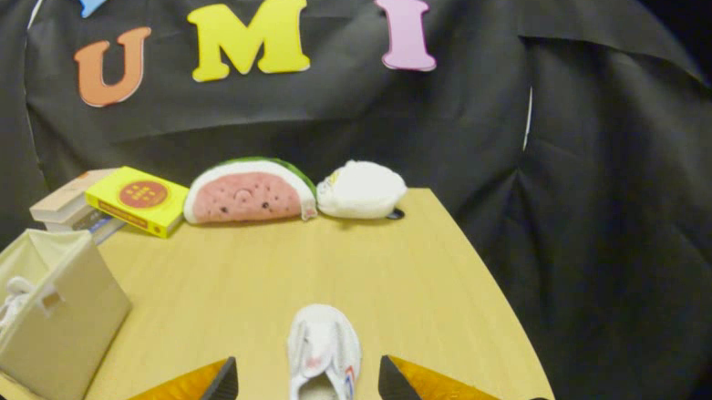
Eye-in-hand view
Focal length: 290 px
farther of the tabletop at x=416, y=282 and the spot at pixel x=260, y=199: The spot at pixel x=260, y=199.
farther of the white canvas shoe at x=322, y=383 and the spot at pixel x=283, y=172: The spot at pixel x=283, y=172.
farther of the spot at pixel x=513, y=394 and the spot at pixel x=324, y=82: The spot at pixel x=324, y=82.
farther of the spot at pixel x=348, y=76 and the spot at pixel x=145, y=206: The spot at pixel x=348, y=76.
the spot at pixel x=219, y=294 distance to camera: 406 mm.
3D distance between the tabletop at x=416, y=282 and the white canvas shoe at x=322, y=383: 261 mm.
